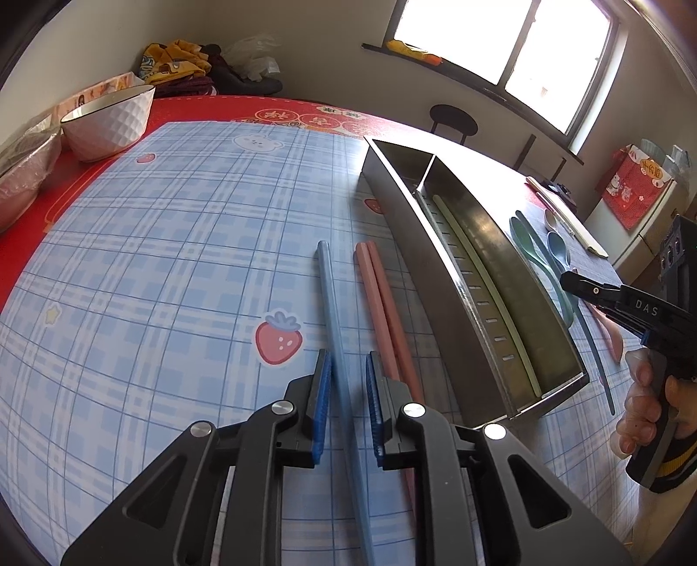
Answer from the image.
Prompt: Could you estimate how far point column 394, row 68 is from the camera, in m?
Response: about 0.884 meters

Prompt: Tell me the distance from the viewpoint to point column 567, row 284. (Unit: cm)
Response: about 18.1 centimeters

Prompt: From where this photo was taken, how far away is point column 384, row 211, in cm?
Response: about 22.7 centimeters

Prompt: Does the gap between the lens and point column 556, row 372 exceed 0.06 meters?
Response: yes

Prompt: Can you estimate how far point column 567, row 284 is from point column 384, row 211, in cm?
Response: about 18.3 centimeters

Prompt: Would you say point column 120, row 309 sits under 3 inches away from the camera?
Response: no

